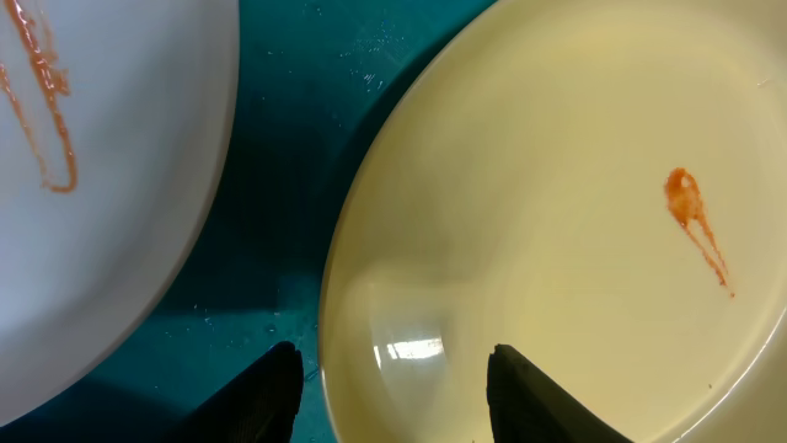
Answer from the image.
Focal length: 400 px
The gap from the gripper tips to the smeared white plate located at (x=100, y=185) is around 0.078 metres.
